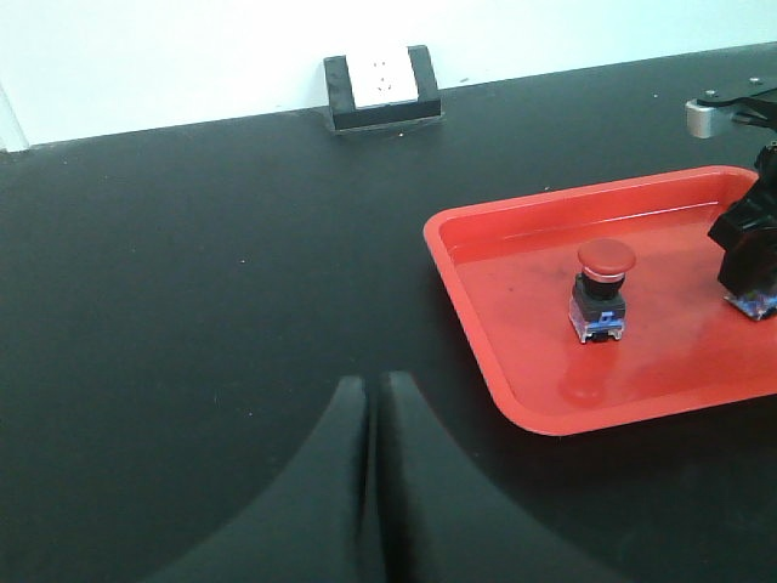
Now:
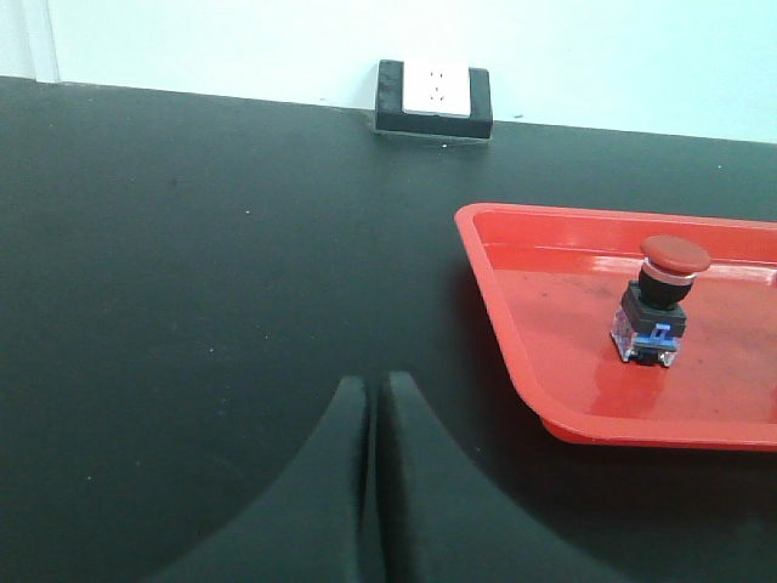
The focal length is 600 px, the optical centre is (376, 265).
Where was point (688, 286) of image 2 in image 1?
[622, 279]
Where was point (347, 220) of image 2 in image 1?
[330, 247]
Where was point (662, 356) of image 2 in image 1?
[612, 333]
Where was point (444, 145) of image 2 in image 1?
[401, 133]
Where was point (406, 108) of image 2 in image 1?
[358, 105]
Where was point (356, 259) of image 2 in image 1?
[346, 289]
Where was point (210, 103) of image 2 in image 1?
[175, 138]
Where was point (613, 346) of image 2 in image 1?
[572, 329]
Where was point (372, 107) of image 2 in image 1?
[326, 104]
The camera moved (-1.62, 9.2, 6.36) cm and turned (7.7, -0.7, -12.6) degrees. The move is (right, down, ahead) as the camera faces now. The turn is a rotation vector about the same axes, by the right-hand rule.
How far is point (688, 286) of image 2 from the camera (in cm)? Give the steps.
In image 1: (622, 279)
Lens distortion: small
With the camera's turn undone = (622, 279) rotated by (-7.7, 0.7, 12.6) degrees = (617, 416)
Parallax in y = 416 - 286 = 130 px
Pixels from centre = 416 - 265 = 151 px
Depth = (focal length * move down - pixels from centre * move ahead) / parallax = (600 * 9.2 - 151 * 6.36) / 130 = (5520 - 960.36) / 130 = 4559.64 / 130 = 35.1 cm
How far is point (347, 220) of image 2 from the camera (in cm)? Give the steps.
In image 1: (330, 247)
Lens distortion: small
With the camera's turn undone = (330, 247) rotated by (-7.7, 0.7, 12.6) degrees = (333, 318)
Parallax in y = 318 - 220 = 98 px
Pixels from centre = 318 - 265 = 53 px
Depth = (focal length * move down - pixels from centre * move ahead) / parallax = (600 * 9.2 - 53 * 6.36) / 98 = (5520 - 337.08) / 98 = 5182.92 / 98 = 52.9 cm
